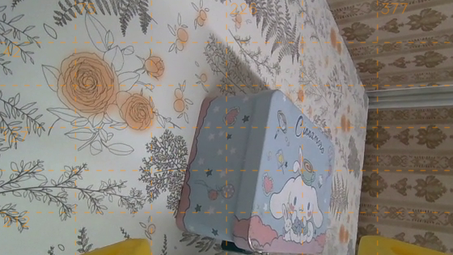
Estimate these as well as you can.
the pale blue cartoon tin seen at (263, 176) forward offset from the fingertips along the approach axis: 13.2 centimeters
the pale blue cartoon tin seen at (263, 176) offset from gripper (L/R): right: 0.8 centimeters
